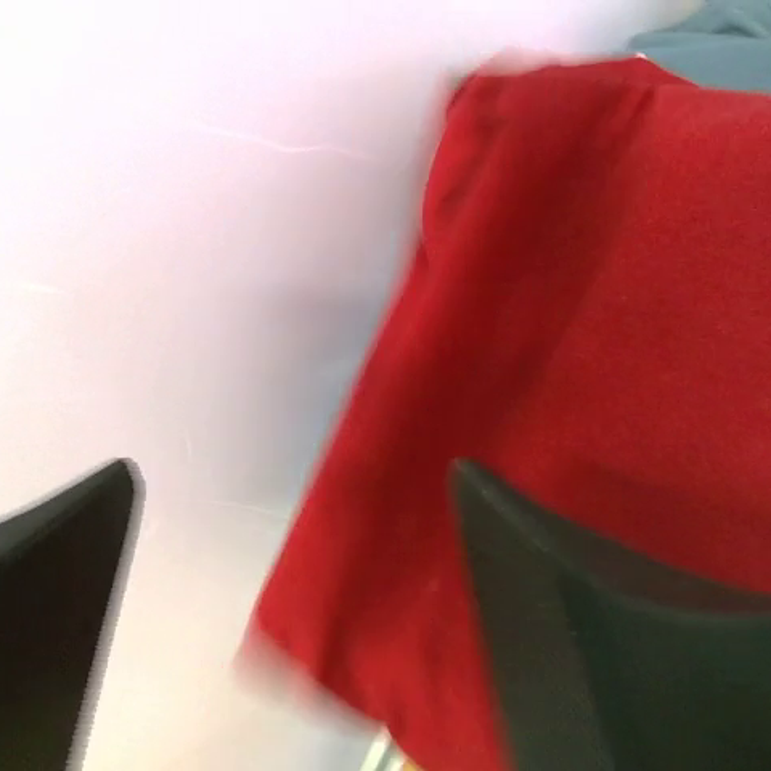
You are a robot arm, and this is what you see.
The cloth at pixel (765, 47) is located 21 cm from the end effector's fingertips.
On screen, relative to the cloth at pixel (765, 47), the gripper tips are lower.
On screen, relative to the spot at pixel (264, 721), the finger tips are higher.
